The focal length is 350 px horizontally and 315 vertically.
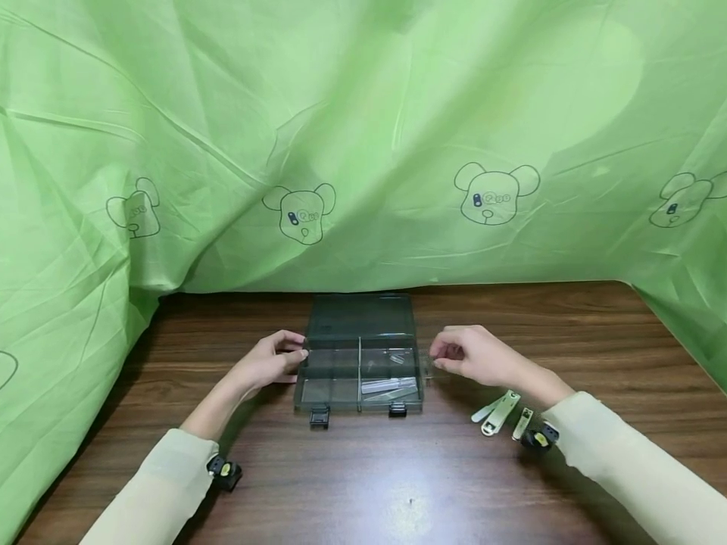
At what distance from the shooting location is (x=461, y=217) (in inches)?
22.68

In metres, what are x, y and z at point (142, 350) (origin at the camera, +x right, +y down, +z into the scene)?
(-0.406, 0.159, 0.654)

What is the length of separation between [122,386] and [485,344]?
23.41 inches

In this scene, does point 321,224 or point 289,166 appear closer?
point 289,166

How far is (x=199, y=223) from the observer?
1.753ft

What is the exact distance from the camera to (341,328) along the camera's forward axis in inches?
25.88

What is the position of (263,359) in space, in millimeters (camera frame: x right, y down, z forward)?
(-143, 139, 510)

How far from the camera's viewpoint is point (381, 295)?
2.426ft

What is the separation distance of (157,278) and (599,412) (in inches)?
27.35

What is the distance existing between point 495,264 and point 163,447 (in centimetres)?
58.5

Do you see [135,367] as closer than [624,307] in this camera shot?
Yes

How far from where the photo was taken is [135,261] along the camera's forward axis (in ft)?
2.033

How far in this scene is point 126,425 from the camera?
0.553 meters

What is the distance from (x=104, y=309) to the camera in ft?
1.635

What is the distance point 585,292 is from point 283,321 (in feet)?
2.064

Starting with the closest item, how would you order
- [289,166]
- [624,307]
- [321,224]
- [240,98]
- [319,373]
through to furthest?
[240,98], [289,166], [321,224], [319,373], [624,307]

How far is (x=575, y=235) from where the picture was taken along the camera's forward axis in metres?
0.606

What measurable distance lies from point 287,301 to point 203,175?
1.153 feet

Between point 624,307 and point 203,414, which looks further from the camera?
point 624,307

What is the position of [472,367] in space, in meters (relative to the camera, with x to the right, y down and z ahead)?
(0.146, 0.142, 0.471)

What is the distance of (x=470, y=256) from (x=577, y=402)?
1.017 feet

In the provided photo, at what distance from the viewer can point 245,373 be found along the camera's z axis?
482mm

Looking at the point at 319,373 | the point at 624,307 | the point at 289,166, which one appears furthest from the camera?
the point at 624,307
